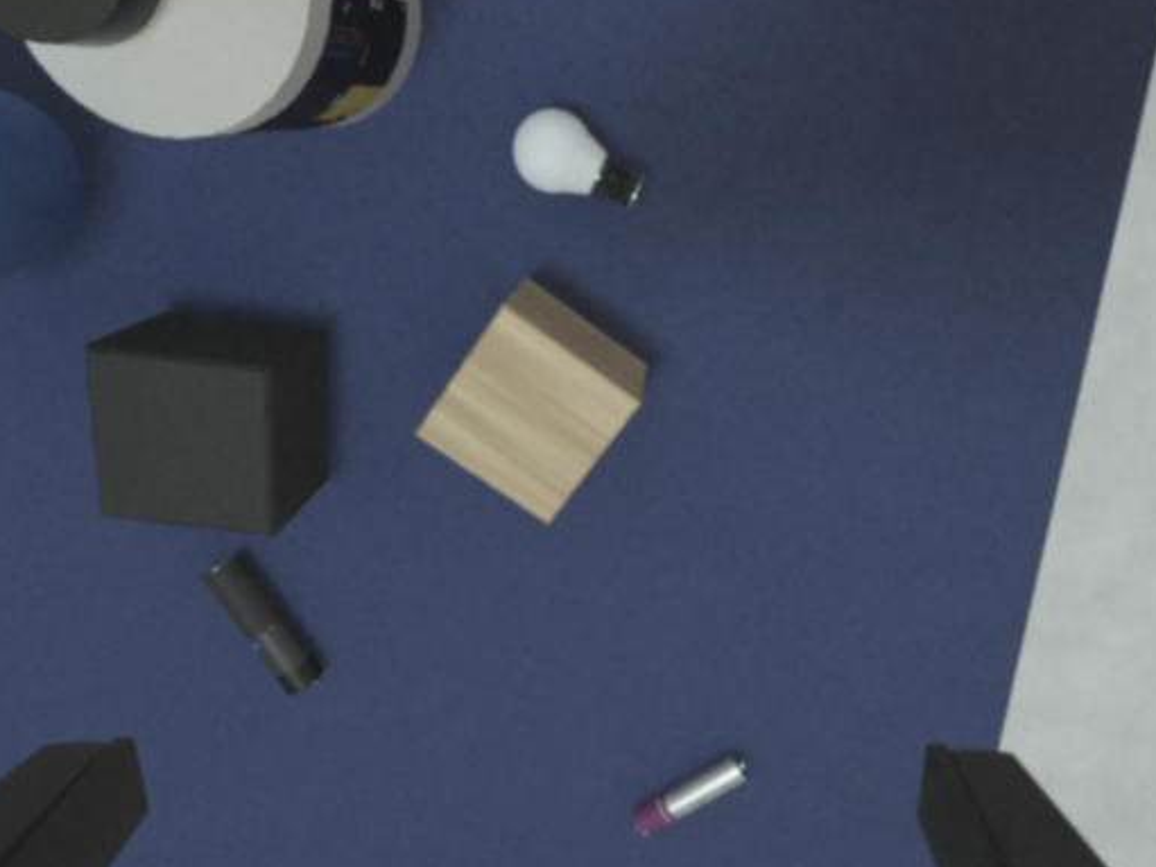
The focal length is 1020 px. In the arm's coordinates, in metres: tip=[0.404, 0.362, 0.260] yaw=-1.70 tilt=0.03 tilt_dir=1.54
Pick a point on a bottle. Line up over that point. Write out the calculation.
Bottle: pixel (211, 41)
Where the gripper would land: (636, 308)
Offset right in the picture: about -0.073 m
Offset up in the picture: about 0.067 m
Picture right, in the arm's axes = (cos(yaw), sin(yaw)) = (cos(-1.70), sin(-1.70)) = (-0.129, -0.992)
Picture up, in the arm's axes = (-sin(yaw), cos(yaw)) = (0.992, -0.129)
Move = offset right * picture right + offset up * picture up = -0.073 * (-0.129, -0.992) + 0.067 * (0.992, -0.129) = (0.076, 0.064) m
Target = tip + move = (0.404, 0.362) + (0.076, 0.064) = (0.480, 0.426) m
Distance to move = sqrt(0.076^2 + 0.064^2) = 0.099 m
Lined up to begin with (within 0.02 m)? 0.099 >= 0.02, so no
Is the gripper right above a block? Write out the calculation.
Block: pixel (535, 401)
Where the gripper would land: (636, 308)
Offset right in the picture: about -0.024 m
Offset up in the picture: about -0.016 m
Picture right, in the arm's axes = (cos(yaw), sin(yaw)) = (cos(-1.70), sin(-1.70)) = (-0.129, -0.992)
Picture up, in the arm's axes = (-sin(yaw), cos(yaw)) = (0.992, -0.129)
Move = offset right * picture right + offset up * picture up = -0.024 * (-0.129, -0.992) + (-0.016) * (0.992, -0.129) = (-0.013, 0.026) m
Target = tip + move = (0.404, 0.362) + (-0.013, 0.026) = (0.391, 0.388) m
Distance to move = sqrt((-0.013)^2 + 0.026^2) = 0.029 m
Lined up (within 0.02 m)? 0.029 >= 0.02, so no
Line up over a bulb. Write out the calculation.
Bulb: pixel (568, 159)
Where the gripper would land: (636, 308)
Offset right in the picture: about -0.017 m
Offset up in the picture: about 0.043 m
Picture right, in the arm's axes = (cos(yaw), sin(yaw)) = (cos(-1.70), sin(-1.70)) = (-0.129, -0.992)
Picture up, in the arm's axes = (-sin(yaw), cos(yaw)) = (0.992, -0.129)
Move = offset right * picture right + offset up * picture up = -0.017 * (-0.129, -0.992) + 0.043 * (0.992, -0.129) = (0.045, 0.011) m
Target = tip + move = (0.404, 0.362) + (0.045, 0.011) = (0.449, 0.373) m
Distance to move = sqrt(0.045^2 + 0.011^2) = 0.046 m
Lined up to begin with (within 0.02 m)? 0.046 >= 0.02, so no
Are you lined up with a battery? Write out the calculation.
Battery: pixel (263, 623)
Where the gripper would land: (636, 308)
Offset right in the picture: about -0.121 m
Offset up in the picture: about -0.101 m
Picture right, in the arm's axes = (cos(yaw), sin(yaw)) = (cos(-1.70), sin(-1.70)) = (-0.129, -0.992)
Picture up, in the arm's axes = (-sin(yaw), cos(yaw)) = (0.992, -0.129)
Move = offset right * picture right + offset up * picture up = -0.121 * (-0.129, -0.992) + (-0.101) * (0.992, -0.129) = (-0.085, 0.133) m
Target = tip + move = (0.404, 0.362) + (-0.085, 0.133) = (0.319, 0.495) m
Distance to move = sqrt((-0.085)^2 + 0.133^2) = 0.158 m
Lined up (within 0.02 m)? 0.158 >= 0.02, so no
